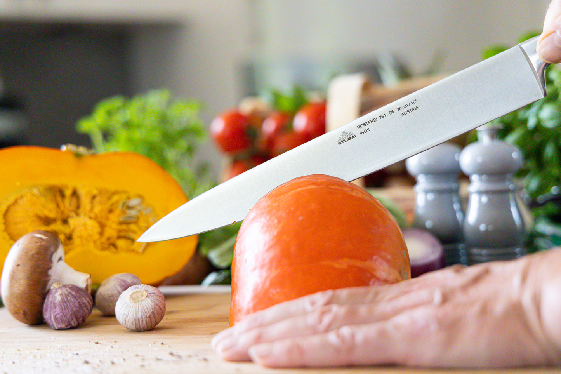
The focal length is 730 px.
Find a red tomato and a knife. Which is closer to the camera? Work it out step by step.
Red tomato: pixel (243, 166), depth ≈ 85.2 cm
Knife: pixel (374, 137), depth ≈ 45.2 cm
Comparison: 45.2 < 85.2
Closer to the camera: knife
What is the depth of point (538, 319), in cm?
32.8
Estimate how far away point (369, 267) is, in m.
0.36
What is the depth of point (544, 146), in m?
0.59
